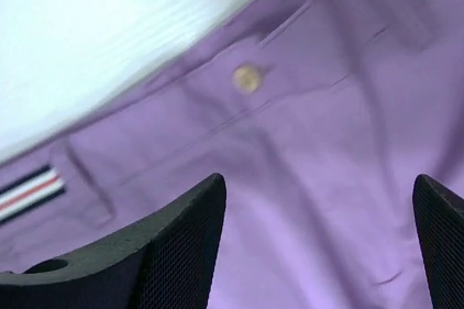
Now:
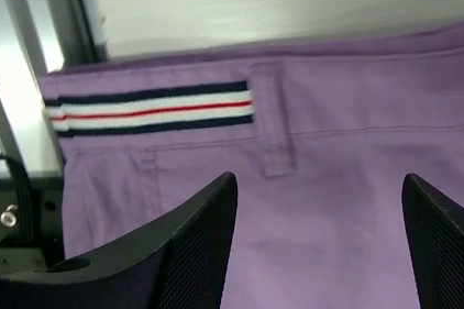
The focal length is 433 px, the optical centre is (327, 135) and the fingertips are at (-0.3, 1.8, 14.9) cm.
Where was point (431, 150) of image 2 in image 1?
[207, 155]
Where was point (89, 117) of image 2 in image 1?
out of view
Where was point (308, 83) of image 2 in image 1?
[94, 146]
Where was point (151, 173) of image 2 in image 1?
[13, 259]
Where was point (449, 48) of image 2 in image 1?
[170, 82]
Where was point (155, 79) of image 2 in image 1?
out of view
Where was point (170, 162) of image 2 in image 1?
[23, 245]
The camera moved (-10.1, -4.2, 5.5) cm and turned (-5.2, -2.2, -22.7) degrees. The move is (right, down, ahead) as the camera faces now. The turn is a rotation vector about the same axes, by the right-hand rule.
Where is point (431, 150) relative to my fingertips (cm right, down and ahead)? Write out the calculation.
In image 1: (207, 155)
Lens distortion: small
With the camera's turn undone = (207, 155) rotated by (5.2, 2.2, 22.7) degrees = (233, 72)
Parallax in x = 233 - 431 = -198 px
Pixels from centre = 233 - 327 = -94 px
Depth = (focal length * move right - pixels from centre * move ahead) / parallax = (433 * (-10.1) - (-94) * 5.5) / (-198) = (-4373.3 - (-517)) / (-198) = -3856.3 / (-198) = 19.5 cm
Right of the camera = (x - centre x) * depth / focal length = (431 - 327) * 19.5 / 433 = 4.7 cm
Down from the camera = (y - centre y) * depth / focal length = (150 - 135) * 19.5 / 433 = 0.7 cm
Offset = (right, down, depth) - fingertips = (4.7, 0.7, 19.5) - (-0.3, 1.8, 14.9) = (5.0, -1.1, 4.6) cm
Between the fingers? no
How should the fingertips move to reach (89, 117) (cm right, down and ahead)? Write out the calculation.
In image 1: out of view, so can't triangulate
Depth by eye ~ 20.3 cm
Right of the camera ~ -11.3 cm
Down from the camera ~ -0.9 cm
Offset = (right, down, depth) - fingertips = (-11.3, -0.9, 20.3) - (-0.3, 1.8, 14.9) = (-11.0, -2.7, 5.4) cm
Between the fingers? no
